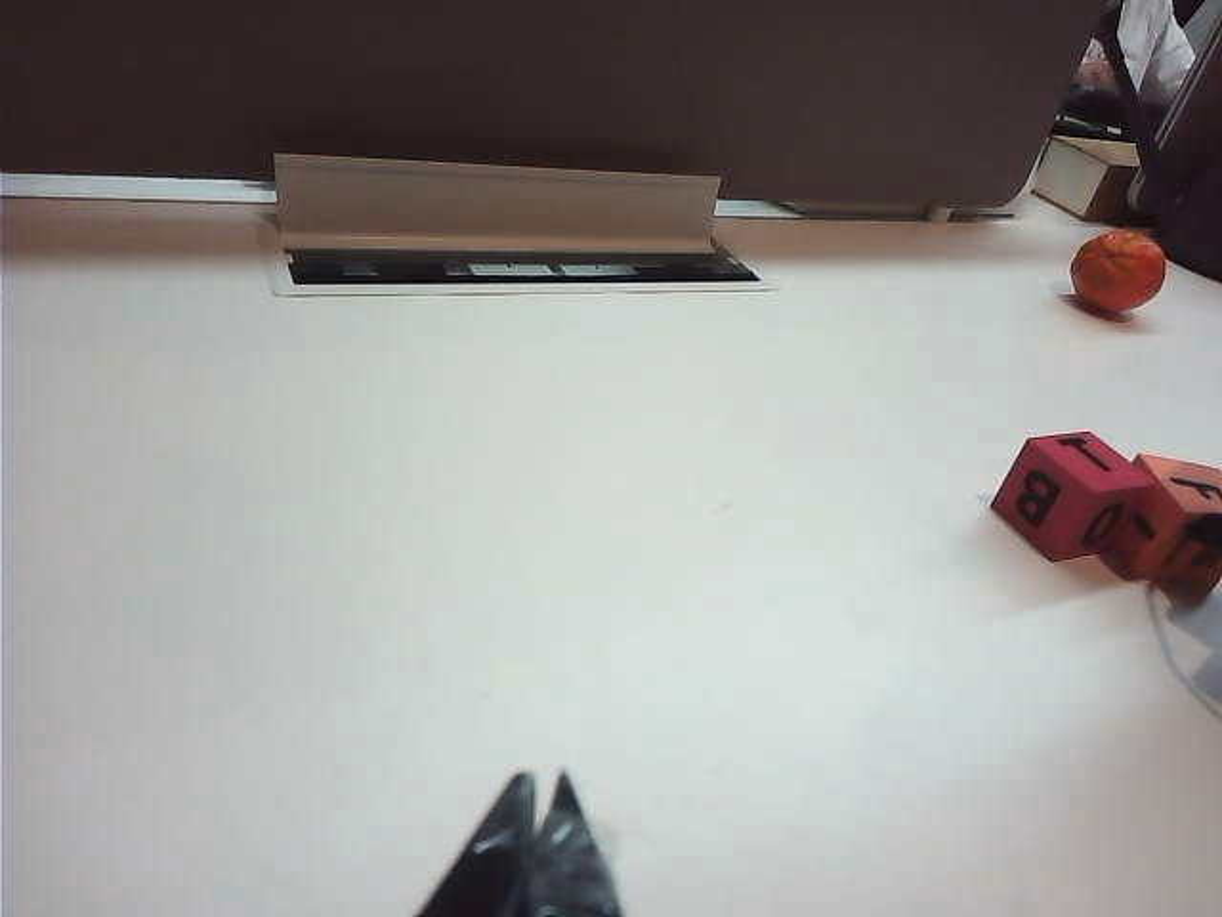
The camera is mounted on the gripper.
To move the orange round fruit @ (1117, 268) farther from the frame's centre, would a right or left pan of the camera help?
left
Cutting the print down the middle and keeping only the right piece, would you still have most of the red-pink block @ (1072, 488)?
yes
Of the statements the orange round fruit @ (1117, 268) is nearer or the red-pink block @ (1072, 488) is nearer, regarding closeness to the lens, which one is an error?
the orange round fruit is nearer
Would the red-pink block @ (1072, 488) need a longer hook than the orange round fruit @ (1117, 268) to pull it in to the camera?
no
